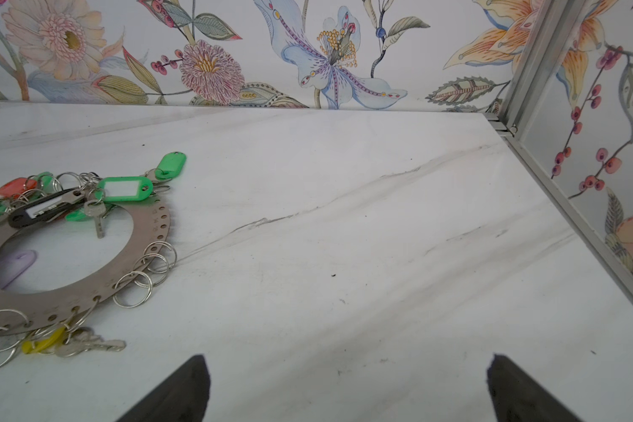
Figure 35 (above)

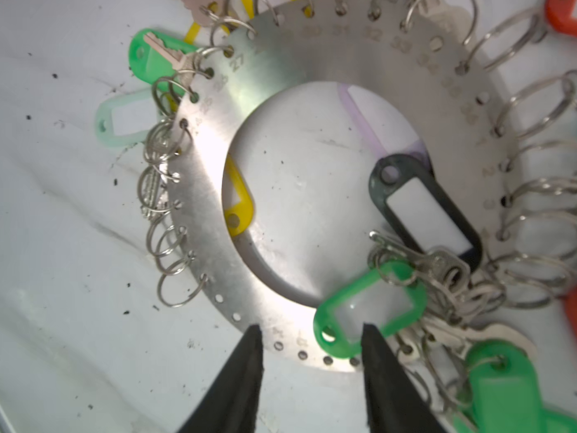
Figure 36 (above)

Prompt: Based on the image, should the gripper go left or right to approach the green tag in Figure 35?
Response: left

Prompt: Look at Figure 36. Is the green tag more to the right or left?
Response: right

